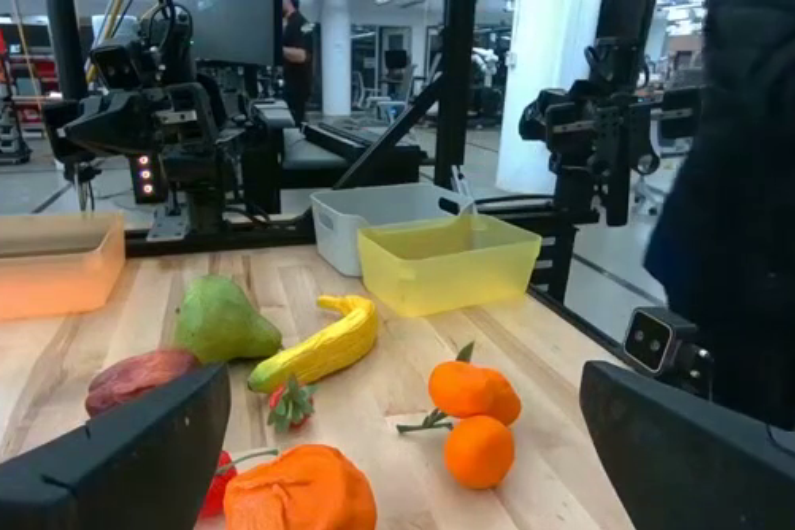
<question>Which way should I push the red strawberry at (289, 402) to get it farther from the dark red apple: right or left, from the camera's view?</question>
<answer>right</answer>
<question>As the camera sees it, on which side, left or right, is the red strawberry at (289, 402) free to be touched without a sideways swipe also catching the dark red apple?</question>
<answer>right</answer>
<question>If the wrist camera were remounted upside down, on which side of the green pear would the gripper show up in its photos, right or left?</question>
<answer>left</answer>
